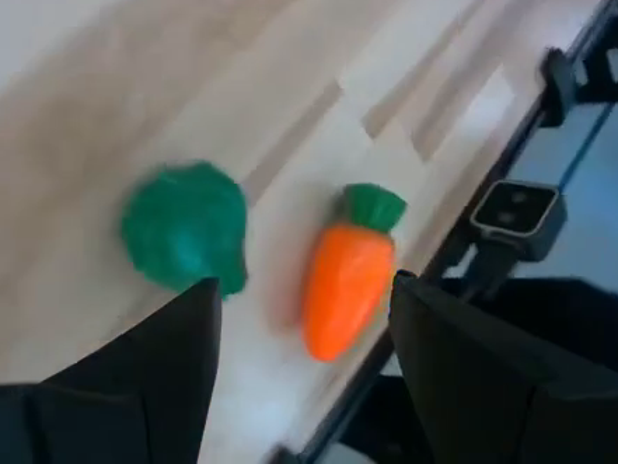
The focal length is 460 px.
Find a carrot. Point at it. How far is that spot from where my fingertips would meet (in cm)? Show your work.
Where the fingertips would meet: pixel (302, 296), depth: about 11.0 cm
Carrot: pixel (355, 258), depth: about 21.8 cm
Forward = object depth - fingertip depth = 21.8 - 11.0 = 10.8 cm
Right of the fingertips: about 3.5 cm
Down from the fingertips: about 0.1 cm
Total distance = sqrt(forward^2 + right^2 + down^2) = sqrt(10.8^2 + 3.5^2 + 0.1^2) = 11.4 cm
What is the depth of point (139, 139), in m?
0.185
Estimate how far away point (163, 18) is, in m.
0.184
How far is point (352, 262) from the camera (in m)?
0.218
